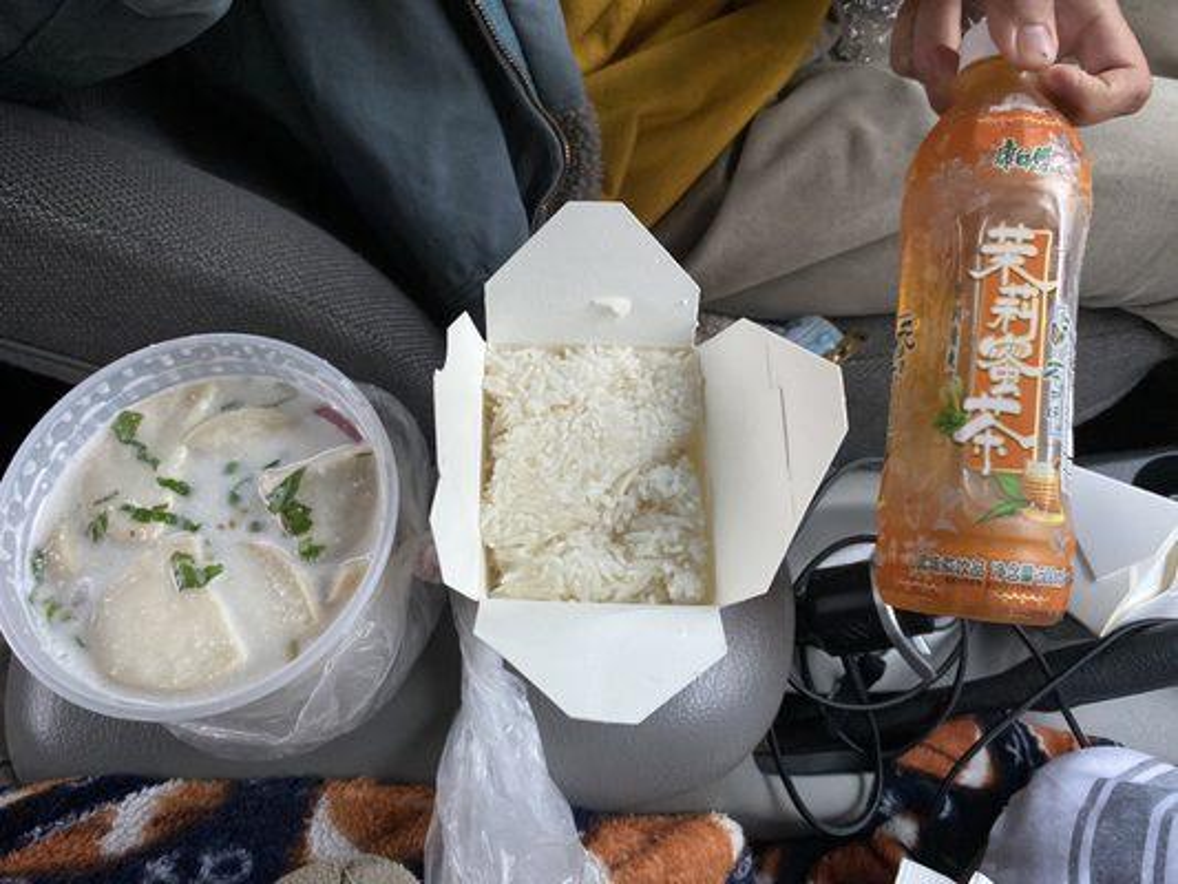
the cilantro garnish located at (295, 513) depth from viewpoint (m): 0.475
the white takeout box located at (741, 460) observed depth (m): 0.491
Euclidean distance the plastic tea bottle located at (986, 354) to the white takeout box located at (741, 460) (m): 0.101
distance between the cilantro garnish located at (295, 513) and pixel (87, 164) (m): 0.148
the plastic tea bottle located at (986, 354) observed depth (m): 0.485
